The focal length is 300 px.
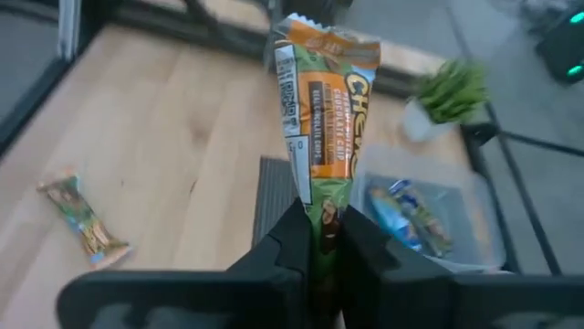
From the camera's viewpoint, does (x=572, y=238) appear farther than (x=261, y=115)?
Yes

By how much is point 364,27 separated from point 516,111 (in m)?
1.327

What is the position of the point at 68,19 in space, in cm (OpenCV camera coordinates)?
(-34.8, -22.2, 45.6)

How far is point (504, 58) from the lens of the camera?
103.08 inches

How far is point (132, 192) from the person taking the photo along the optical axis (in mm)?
379

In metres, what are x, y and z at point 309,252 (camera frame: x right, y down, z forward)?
(0.005, 0.024, 0.077)

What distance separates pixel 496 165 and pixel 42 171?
220.5cm

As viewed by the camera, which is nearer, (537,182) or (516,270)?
(516,270)

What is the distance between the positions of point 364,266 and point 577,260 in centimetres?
224.3

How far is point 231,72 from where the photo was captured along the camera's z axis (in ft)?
1.752

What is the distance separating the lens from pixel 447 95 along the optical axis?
46.2 centimetres

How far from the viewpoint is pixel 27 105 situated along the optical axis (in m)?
0.403

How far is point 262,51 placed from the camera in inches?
21.86

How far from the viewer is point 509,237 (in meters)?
0.464

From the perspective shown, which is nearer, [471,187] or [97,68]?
[97,68]

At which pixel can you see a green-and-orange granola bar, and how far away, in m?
(318, 109), 0.087 m

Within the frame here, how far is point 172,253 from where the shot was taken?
352 mm

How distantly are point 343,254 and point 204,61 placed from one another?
20.64 inches
